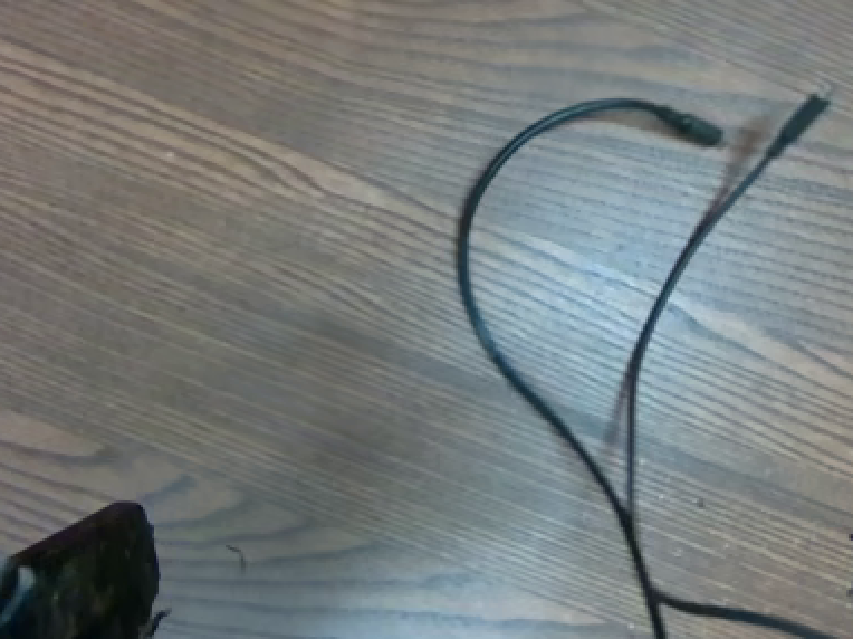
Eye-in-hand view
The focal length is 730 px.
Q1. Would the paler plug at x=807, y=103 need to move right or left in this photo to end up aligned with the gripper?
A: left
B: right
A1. A

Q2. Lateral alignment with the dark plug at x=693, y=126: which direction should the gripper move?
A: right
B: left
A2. A

